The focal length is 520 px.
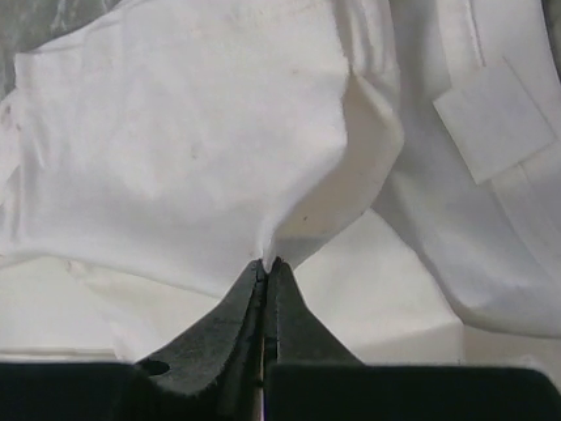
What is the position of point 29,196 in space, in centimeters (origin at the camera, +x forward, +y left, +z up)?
(26.5, 12.9, 0.7)

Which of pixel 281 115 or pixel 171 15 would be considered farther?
pixel 171 15

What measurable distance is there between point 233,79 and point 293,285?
0.094m

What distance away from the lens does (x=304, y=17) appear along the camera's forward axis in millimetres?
164

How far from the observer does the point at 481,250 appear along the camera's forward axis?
0.175 meters

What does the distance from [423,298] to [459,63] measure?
0.085 meters

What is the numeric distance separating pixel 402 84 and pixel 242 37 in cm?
5.8

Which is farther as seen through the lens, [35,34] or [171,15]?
[35,34]

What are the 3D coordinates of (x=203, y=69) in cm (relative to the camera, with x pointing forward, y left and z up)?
(19.4, 2.9, 5.3)

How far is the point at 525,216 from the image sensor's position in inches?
6.46

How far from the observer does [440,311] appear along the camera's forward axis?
18.9cm

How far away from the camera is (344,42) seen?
158 millimetres

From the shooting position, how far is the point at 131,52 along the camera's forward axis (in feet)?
0.712

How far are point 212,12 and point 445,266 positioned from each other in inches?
4.87

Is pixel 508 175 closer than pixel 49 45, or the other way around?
pixel 508 175

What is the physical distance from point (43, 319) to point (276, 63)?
0.256 meters

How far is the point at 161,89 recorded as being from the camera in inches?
8.22

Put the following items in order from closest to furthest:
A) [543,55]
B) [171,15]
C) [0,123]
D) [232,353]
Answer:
[232,353], [543,55], [171,15], [0,123]

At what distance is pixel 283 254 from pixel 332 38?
2.72 inches

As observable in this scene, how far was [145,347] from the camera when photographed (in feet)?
0.902

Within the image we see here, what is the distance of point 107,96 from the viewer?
229mm

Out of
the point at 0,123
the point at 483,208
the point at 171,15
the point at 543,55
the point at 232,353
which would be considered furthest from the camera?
the point at 0,123

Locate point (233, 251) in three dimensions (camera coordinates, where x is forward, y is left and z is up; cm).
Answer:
(19.4, 1.8, -1.5)
